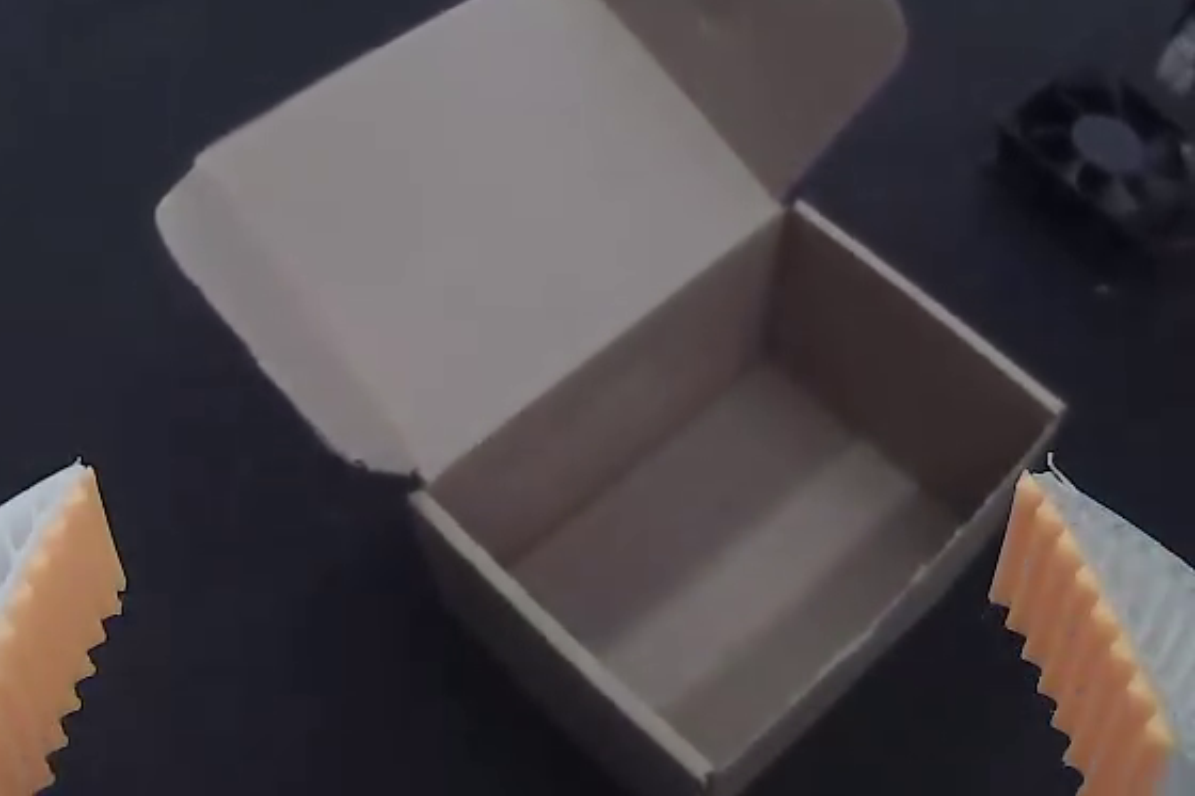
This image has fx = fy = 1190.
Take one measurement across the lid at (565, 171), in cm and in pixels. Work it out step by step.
Actual size ≈ 12.4 cm
Edge pixels: (447, 13), (663, 301)
Apparent size = √((663 - 447)² + (301 - 13)²) = 360 px
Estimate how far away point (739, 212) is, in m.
0.40
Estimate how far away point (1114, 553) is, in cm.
11.2
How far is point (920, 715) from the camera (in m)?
0.38
